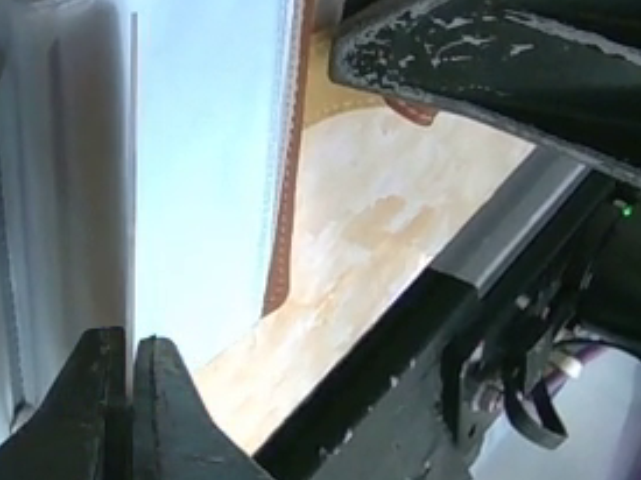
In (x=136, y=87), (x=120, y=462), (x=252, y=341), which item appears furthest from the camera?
(x=252, y=341)

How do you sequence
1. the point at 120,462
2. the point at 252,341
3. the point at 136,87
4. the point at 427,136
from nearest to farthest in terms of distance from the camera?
1. the point at 120,462
2. the point at 136,87
3. the point at 252,341
4. the point at 427,136

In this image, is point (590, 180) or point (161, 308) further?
point (590, 180)

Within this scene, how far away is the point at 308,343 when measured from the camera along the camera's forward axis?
0.278 m

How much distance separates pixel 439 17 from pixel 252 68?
0.120 ft

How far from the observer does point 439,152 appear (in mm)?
294

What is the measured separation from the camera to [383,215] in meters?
0.281

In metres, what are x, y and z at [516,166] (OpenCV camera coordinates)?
(0.062, -0.024, 0.350)

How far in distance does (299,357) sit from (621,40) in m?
0.124

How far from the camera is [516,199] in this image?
0.366m

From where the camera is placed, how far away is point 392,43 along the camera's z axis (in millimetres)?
203

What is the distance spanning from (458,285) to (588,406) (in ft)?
0.862

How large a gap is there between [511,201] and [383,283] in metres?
0.084

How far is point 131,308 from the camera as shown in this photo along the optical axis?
6.85 inches

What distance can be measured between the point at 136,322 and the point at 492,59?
0.084 m

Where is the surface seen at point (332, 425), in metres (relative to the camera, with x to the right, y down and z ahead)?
(0.002, 0.058, 0.324)

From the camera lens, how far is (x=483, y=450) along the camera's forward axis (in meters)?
0.449

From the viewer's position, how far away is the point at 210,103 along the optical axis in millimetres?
183

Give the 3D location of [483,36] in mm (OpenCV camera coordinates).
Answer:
(29, -38, 198)

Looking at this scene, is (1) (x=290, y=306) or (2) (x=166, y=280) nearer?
(2) (x=166, y=280)

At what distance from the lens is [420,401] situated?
368mm

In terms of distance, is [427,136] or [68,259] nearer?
[68,259]

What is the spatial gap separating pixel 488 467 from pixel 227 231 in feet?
0.981
